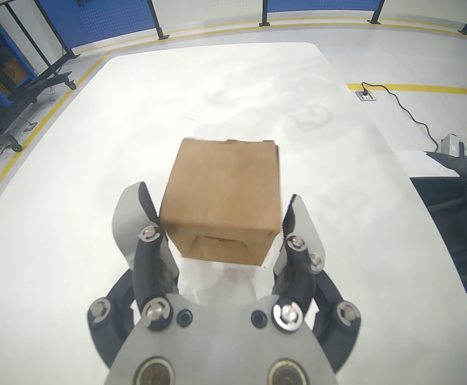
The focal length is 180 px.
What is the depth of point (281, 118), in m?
0.28
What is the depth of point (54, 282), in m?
0.17
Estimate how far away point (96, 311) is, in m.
0.07
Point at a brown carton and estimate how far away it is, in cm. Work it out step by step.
Position in the image: (221, 203)
Edge pixels: (162, 199), (280, 203)
Span in pixels = sqrt((280 - 162)**2 + (203 - 199)**2) = 118 px
Actual span ~ 7.1 cm
Depth = focal length * actual span / span in pixels = 180 * 7.1 / 118 = 10.8 cm
